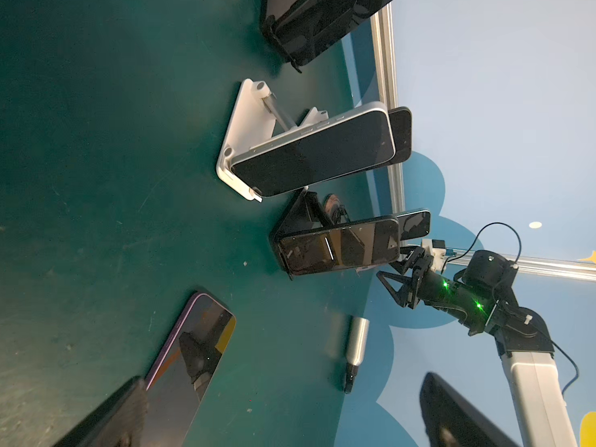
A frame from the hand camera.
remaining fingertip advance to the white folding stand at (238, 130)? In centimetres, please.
22.6 centimetres.
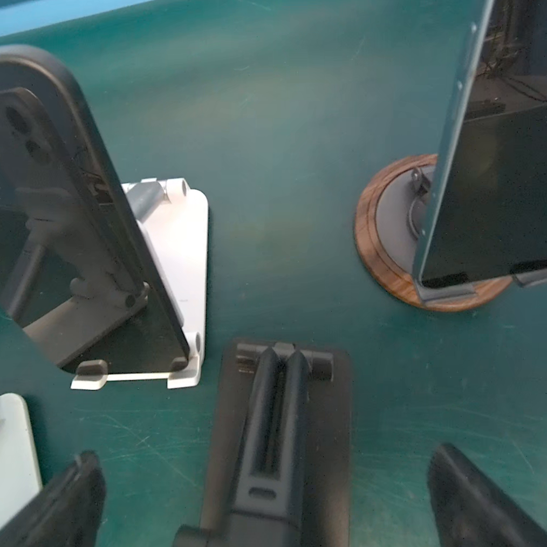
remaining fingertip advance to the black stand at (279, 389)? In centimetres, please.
6.1 centimetres.
